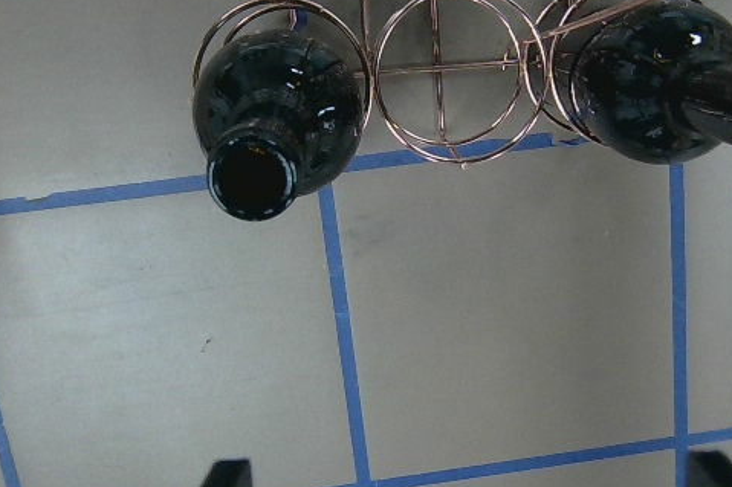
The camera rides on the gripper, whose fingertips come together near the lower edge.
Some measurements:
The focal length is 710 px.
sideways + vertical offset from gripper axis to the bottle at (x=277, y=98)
61 millimetres to the left, then 90 millimetres up.
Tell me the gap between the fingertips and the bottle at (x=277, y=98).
About 150 millimetres.
